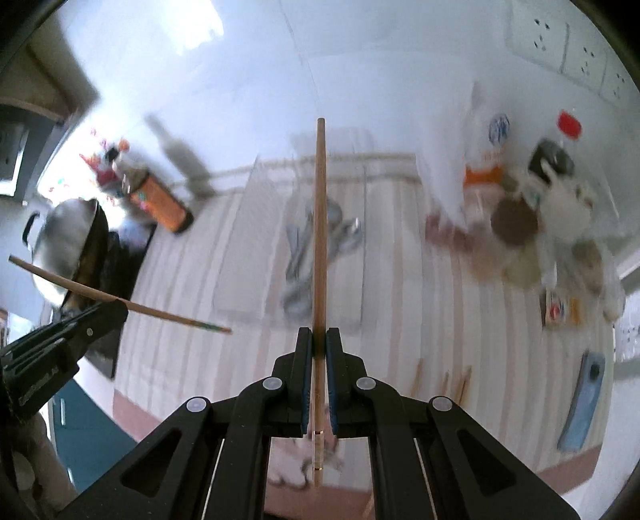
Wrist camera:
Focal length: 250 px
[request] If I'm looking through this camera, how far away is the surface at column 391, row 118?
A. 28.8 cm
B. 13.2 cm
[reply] A
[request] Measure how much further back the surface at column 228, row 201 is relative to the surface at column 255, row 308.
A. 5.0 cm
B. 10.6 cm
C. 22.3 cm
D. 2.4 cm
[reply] B
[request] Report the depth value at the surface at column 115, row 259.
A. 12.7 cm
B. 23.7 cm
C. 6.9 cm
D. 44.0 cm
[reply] D
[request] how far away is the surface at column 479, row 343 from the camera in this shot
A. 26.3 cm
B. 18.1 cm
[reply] A
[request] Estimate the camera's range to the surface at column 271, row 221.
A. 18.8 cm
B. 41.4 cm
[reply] B
